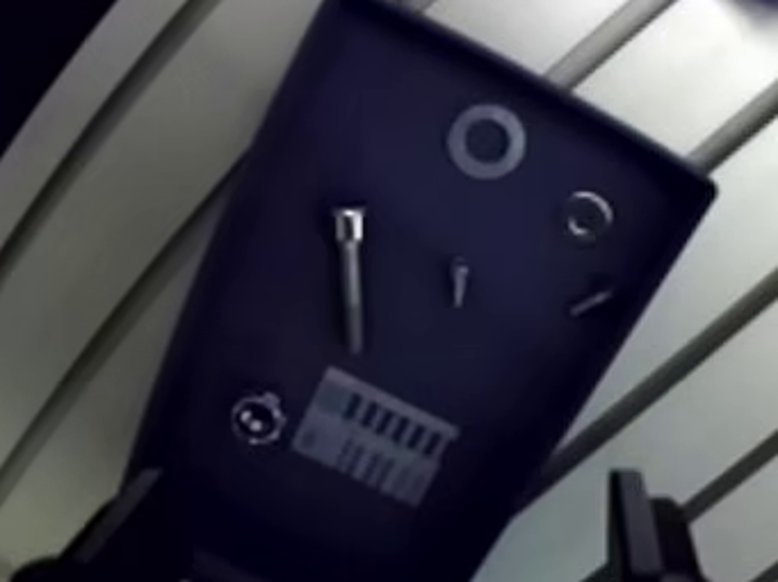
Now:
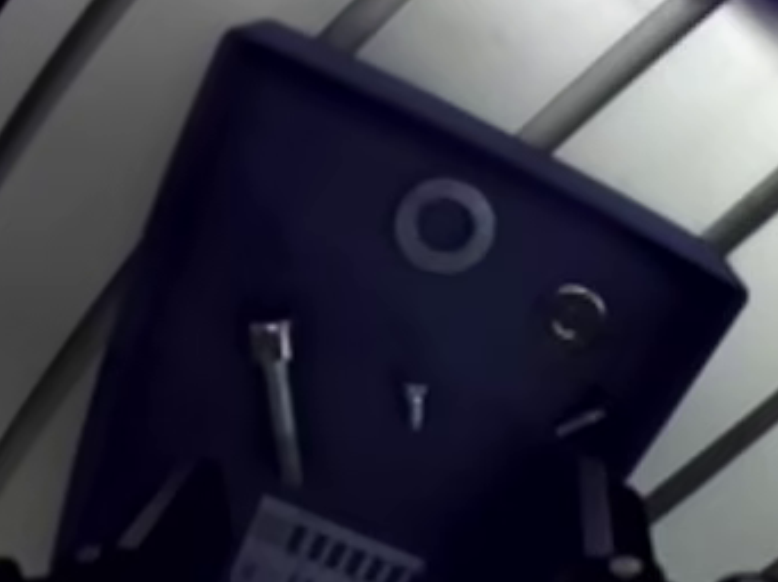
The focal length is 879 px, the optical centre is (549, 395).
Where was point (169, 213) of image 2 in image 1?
[276, 121]
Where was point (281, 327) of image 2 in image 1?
[356, 213]
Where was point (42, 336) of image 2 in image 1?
[152, 231]
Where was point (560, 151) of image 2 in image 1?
[577, 89]
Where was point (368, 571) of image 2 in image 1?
[411, 438]
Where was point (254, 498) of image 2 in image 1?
[319, 370]
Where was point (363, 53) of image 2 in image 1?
[429, 12]
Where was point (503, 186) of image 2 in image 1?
[533, 110]
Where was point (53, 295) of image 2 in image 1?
[165, 196]
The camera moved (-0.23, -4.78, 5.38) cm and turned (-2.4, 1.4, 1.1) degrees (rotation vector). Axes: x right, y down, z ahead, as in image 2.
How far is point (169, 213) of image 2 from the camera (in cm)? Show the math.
Same point in image 1: (276, 121)
Lens distortion: too large to triangulate
Estimated depth ≈ 17.9 cm
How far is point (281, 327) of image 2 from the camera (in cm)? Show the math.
Same point in image 1: (356, 213)
Lens distortion: too large to triangulate
Estimated depth ≈ 19.7 cm
